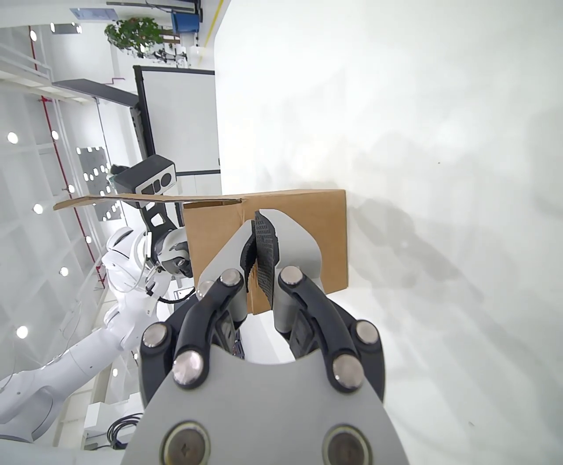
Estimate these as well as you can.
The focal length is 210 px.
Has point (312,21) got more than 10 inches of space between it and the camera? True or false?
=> False.
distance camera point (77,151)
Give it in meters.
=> Approx. 5.430 meters.
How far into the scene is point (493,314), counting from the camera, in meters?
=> Approx. 0.080 meters.
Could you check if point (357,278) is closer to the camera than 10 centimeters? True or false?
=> False.
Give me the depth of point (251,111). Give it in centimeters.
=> Approx. 32.7 centimeters.
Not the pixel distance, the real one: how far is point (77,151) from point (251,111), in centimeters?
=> Approx. 746.6 centimeters.
